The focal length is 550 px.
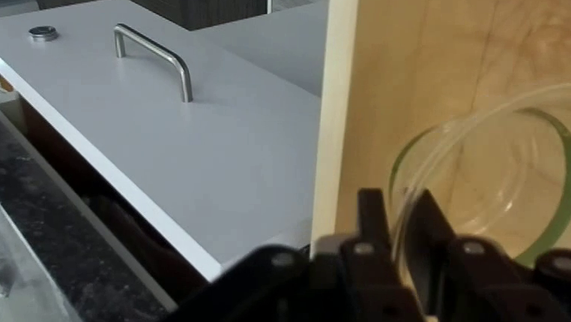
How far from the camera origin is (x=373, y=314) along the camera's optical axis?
0.314ft

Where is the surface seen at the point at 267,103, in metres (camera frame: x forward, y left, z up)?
(0.406, 0.013, 0.043)

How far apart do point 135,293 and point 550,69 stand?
233mm

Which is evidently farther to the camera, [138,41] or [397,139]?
[138,41]

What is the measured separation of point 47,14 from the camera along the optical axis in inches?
21.92

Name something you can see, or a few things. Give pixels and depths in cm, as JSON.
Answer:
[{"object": "open drawer", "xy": [205, 148], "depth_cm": 35.1}]

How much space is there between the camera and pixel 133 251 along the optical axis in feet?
1.192

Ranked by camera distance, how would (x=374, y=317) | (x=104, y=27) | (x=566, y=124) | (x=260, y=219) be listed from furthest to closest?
1. (x=104, y=27)
2. (x=260, y=219)
3. (x=566, y=124)
4. (x=374, y=317)

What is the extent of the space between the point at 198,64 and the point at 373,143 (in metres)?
0.297

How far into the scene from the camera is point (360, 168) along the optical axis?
0.195m

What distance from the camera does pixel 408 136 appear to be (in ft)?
0.676

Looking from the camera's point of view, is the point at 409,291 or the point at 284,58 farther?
the point at 284,58

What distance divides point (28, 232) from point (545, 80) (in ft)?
1.008

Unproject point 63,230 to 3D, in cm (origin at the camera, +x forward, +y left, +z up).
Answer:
(35.1, 14.1, -4.4)

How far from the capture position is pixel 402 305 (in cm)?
9.8

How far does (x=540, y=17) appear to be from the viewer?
204mm

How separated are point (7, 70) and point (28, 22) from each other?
0.089 meters

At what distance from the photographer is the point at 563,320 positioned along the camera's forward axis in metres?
0.094
